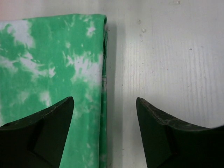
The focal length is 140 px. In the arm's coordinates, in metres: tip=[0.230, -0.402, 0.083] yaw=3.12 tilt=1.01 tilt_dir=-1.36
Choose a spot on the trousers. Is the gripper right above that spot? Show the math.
Trousers: pixel (52, 70)
Spot straight below the gripper: (120, 99)
Gap right in the picture ≈ -0.097 m
Gap up in the picture ≈ 0.045 m
Picture right, in the arm's axes = (cos(yaw), sin(yaw)) = (cos(3.12), sin(3.12)) = (-1.000, 0.022)
Picture up, in the arm's axes = (-sin(yaw), cos(yaw)) = (-0.022, -1.000)
Move = gap right × picture right + gap up × picture up = -0.097 × (-1.000, 0.022) + 0.045 × (-0.022, -1.000) = (0.096, -0.047) m
Target = tip + move = (0.230, -0.402) + (0.096, -0.047) = (0.326, -0.449) m
Length of the move = √(0.096² + (-0.047)²) = 0.107 m
Lined up (within 0.02 m)? 0.107 ≥ 0.02, so no
